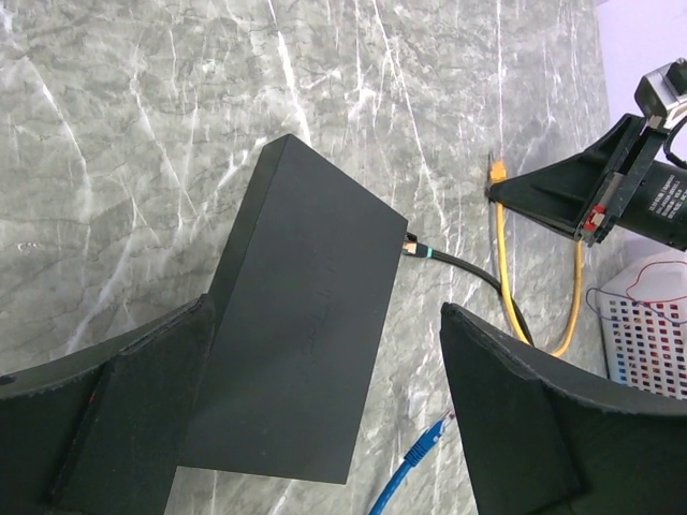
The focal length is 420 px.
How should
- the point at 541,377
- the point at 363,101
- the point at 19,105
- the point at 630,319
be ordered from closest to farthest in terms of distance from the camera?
the point at 541,377 < the point at 19,105 < the point at 363,101 < the point at 630,319

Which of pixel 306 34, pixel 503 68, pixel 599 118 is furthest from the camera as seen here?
pixel 599 118

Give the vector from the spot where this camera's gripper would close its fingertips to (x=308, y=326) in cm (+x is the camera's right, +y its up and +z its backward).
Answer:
(-1.1, -1.6, -6.3)

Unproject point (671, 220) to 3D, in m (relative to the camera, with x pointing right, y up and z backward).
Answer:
(0.243, 0.029, -0.307)

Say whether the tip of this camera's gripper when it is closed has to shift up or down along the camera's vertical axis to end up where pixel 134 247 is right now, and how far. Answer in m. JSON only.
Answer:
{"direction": "up", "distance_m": 0.023}

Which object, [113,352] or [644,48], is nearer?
[113,352]

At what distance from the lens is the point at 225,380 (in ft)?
0.592

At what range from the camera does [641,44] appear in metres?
0.652

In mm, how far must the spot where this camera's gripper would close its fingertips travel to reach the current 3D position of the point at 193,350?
46

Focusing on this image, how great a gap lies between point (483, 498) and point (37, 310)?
0.166 metres

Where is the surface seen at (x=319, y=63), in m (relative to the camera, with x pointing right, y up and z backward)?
(-0.014, 0.123, -0.261)

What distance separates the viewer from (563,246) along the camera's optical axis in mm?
501

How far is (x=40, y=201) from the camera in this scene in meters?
0.161

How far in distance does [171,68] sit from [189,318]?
135 millimetres

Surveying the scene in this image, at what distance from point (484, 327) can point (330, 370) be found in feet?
0.393

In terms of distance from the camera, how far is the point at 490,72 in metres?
0.408

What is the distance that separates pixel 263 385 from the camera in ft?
0.632

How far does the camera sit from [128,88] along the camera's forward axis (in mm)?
185

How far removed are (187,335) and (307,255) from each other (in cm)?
9.6

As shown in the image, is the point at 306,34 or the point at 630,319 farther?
the point at 630,319

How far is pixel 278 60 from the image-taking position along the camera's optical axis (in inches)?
9.47

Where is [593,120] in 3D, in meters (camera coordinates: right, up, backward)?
(0.367, 0.204, -0.608)

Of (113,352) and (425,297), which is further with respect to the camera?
(425,297)

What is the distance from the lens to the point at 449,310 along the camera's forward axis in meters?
0.142

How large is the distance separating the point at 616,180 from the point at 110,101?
33.8 centimetres

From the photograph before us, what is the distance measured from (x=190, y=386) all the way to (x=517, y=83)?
0.459 meters

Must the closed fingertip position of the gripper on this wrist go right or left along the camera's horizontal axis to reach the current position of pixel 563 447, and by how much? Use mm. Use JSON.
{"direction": "right", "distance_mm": 42}
